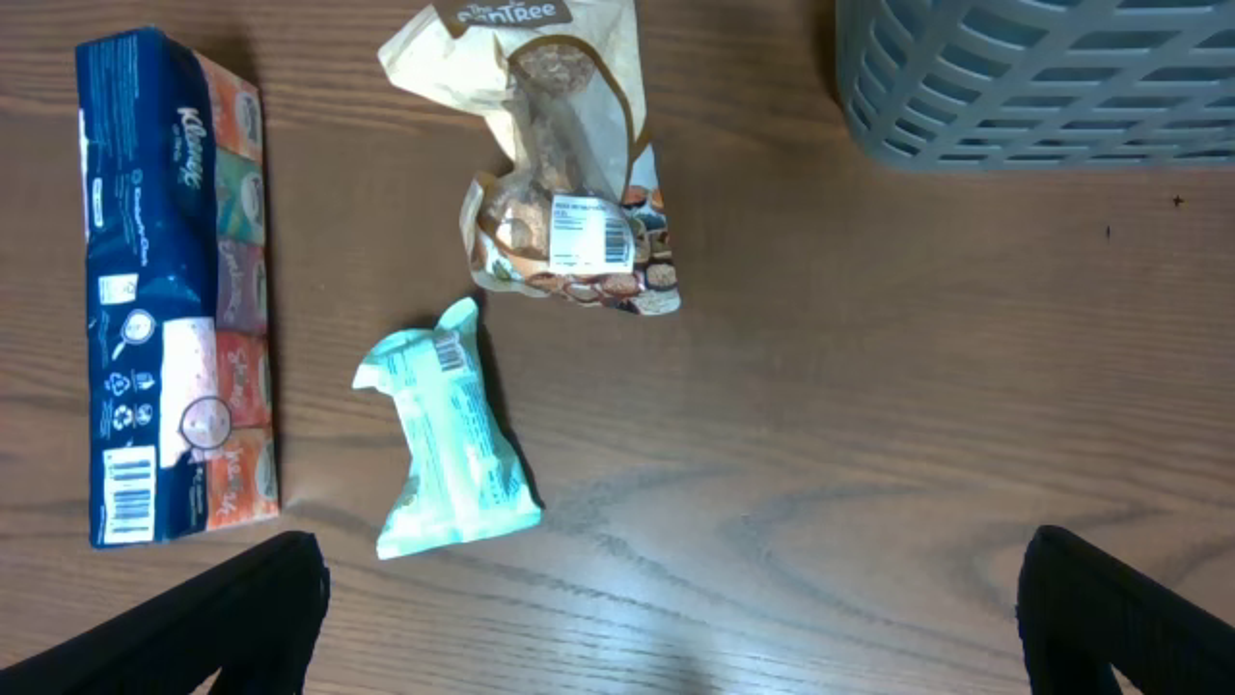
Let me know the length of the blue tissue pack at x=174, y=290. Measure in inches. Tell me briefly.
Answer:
close to 10.2 inches
